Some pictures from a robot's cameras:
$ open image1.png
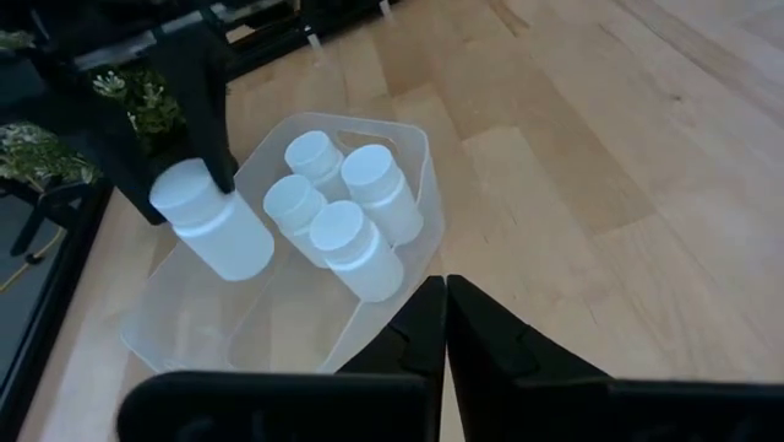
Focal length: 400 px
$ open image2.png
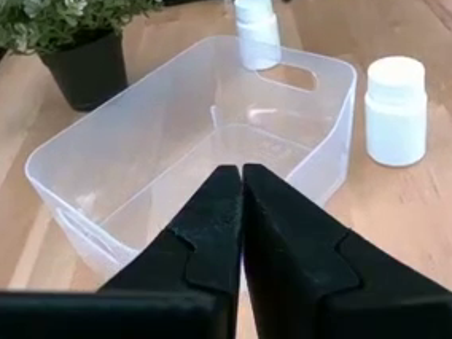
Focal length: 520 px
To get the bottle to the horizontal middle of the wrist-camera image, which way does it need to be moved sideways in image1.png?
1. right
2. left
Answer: 1. right
